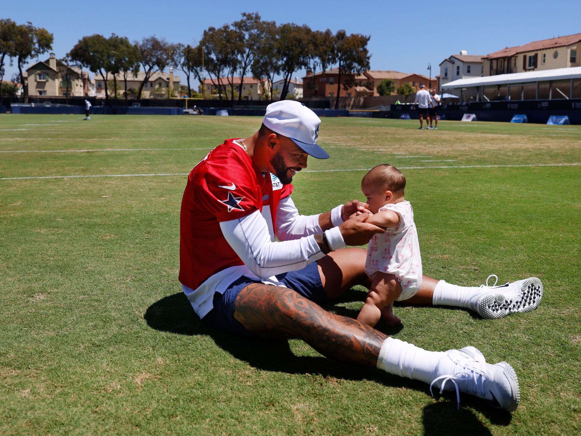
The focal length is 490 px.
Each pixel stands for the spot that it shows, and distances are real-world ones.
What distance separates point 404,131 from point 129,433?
71.5 feet

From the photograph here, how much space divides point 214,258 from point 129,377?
0.78 metres

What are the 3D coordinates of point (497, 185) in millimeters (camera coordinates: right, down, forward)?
(3307, -518, 7799)

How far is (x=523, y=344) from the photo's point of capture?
9.04ft

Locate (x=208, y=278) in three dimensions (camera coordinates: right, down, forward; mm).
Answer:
(-474, 348, 2827)

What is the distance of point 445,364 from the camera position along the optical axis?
2266mm

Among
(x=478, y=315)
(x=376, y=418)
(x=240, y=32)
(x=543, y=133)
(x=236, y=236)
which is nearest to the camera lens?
(x=376, y=418)

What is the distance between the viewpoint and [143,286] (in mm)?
3683

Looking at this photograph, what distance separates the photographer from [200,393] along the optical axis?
2.29 m

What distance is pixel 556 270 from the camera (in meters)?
3.92

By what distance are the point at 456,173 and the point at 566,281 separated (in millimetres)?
5733

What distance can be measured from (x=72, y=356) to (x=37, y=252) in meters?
2.16

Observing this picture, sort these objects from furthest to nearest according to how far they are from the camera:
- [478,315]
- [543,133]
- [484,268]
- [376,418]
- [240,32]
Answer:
[240,32] → [543,133] → [484,268] → [478,315] → [376,418]

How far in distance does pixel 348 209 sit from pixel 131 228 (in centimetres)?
295

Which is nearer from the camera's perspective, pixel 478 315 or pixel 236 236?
pixel 236 236

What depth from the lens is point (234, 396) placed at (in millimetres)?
2272

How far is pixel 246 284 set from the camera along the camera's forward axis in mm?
2696

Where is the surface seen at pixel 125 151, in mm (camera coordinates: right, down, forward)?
(-4415, -1775, 13077)

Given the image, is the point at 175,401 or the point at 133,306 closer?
the point at 175,401

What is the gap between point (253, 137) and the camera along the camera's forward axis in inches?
113

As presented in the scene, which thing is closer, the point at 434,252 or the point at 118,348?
the point at 118,348

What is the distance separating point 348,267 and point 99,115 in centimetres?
5846

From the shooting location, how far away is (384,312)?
3.03 m
